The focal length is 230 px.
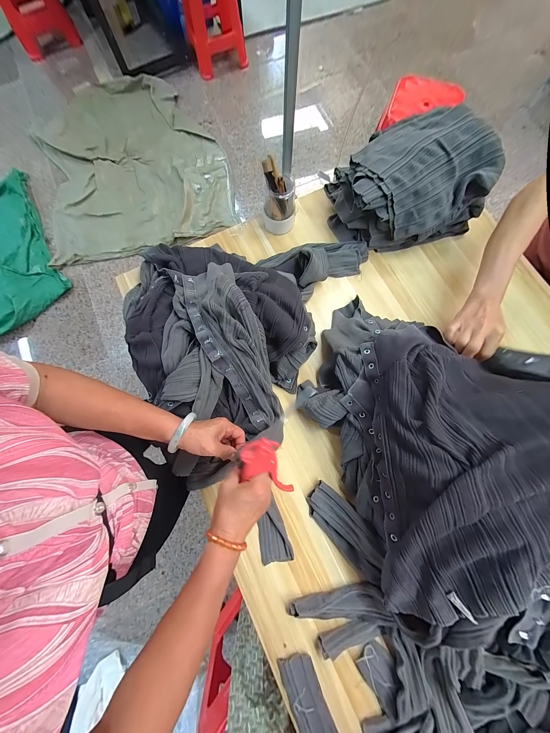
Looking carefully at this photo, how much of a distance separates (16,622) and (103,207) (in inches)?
74.46

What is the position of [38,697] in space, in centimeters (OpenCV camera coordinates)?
(-17.3, 24.2, 16.9)

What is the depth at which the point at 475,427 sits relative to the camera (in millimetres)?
360

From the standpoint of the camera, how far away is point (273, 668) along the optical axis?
443mm

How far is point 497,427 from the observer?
0.350 m

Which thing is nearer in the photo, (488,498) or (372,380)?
(488,498)

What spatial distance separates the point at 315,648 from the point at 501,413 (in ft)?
1.784

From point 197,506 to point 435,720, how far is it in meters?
1.001

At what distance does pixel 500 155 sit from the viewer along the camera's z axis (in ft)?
1.588

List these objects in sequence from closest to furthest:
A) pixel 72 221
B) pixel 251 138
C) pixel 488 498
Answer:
1. pixel 488 498
2. pixel 72 221
3. pixel 251 138

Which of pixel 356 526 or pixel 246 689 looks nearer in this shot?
pixel 356 526

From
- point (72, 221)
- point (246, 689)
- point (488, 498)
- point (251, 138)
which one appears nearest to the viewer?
point (488, 498)

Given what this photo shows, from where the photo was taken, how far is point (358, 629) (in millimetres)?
438

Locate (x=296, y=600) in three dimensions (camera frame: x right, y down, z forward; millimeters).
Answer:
(43, 462, 457)

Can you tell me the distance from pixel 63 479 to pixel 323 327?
1.731 feet

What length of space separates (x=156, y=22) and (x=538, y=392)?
9.009 ft

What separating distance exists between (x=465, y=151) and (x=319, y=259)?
362 mm

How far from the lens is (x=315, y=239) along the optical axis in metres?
0.610

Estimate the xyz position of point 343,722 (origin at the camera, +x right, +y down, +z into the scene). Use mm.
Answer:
(126, 649, 422)

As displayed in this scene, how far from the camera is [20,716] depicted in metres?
0.157

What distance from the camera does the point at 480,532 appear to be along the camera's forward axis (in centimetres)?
33.0

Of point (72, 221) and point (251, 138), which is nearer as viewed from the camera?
point (72, 221)

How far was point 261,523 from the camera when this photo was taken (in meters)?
0.481
